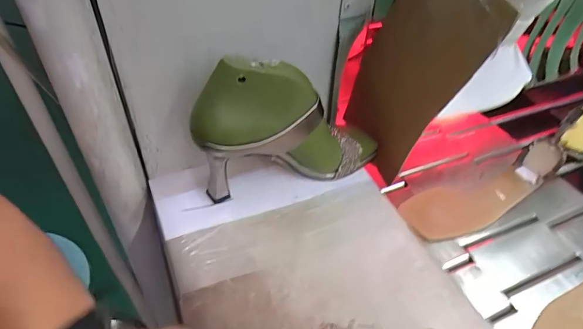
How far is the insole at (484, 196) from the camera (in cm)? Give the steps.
Endpoints: (404, 221), (563, 154)
Actual size ≈ 22.2 cm
Apparent size = √((563 - 404)² + (221 - 154)²) = 173 px
Focal length ≈ 390 px
Depth = focal length × actual size / apparent size = 390 × 22.2 / 173 = 50.0 cm
